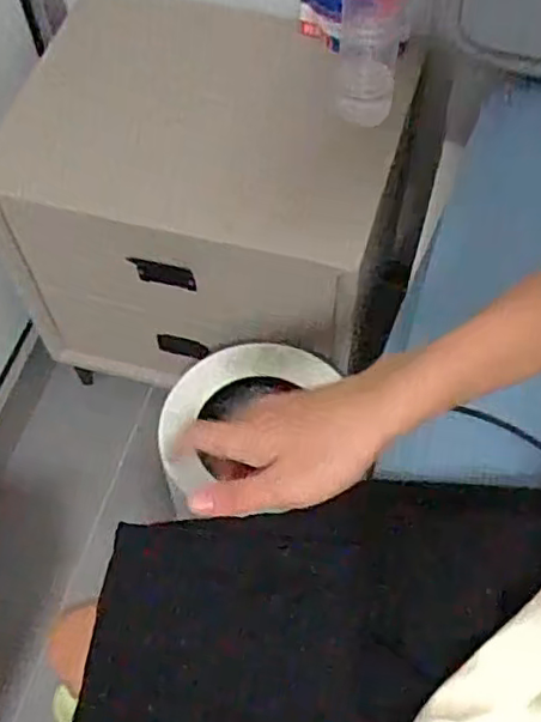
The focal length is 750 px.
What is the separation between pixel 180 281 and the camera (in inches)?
37.48

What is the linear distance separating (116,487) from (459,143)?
2.313 feet

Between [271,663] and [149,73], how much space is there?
2.889ft

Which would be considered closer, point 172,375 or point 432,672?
point 432,672

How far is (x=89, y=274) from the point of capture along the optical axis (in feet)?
3.26

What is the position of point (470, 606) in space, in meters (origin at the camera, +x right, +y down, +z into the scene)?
(0.145, 0.178, 0.518)

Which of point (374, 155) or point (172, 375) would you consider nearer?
point (374, 155)

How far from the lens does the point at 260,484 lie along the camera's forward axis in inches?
16.31

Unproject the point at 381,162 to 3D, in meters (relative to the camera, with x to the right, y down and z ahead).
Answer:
(0.143, -0.248, 1.015)

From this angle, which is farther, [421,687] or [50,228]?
[50,228]

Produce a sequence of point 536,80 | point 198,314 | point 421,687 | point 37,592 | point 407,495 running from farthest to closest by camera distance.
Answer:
1. point 37,592
2. point 198,314
3. point 536,80
4. point 407,495
5. point 421,687

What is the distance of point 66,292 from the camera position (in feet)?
3.46

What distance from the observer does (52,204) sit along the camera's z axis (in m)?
0.89

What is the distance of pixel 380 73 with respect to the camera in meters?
1.00

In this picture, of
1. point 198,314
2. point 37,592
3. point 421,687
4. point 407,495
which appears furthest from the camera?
point 37,592

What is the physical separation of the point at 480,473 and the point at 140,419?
760 millimetres

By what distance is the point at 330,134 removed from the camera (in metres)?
1.01

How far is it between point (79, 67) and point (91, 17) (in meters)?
0.07

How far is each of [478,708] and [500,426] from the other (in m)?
0.28

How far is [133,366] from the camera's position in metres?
1.18

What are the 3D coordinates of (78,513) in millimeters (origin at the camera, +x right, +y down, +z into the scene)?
(-306, 246, 1168)

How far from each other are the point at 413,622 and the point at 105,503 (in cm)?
76.2

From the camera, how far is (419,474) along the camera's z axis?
1.965 feet
